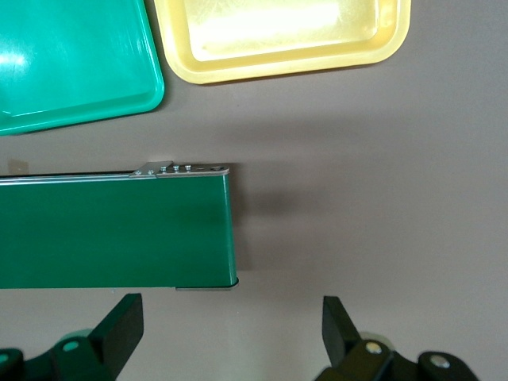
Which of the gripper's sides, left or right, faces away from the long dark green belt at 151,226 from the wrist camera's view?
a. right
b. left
a.
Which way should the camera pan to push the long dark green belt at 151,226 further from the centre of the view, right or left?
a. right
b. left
a.
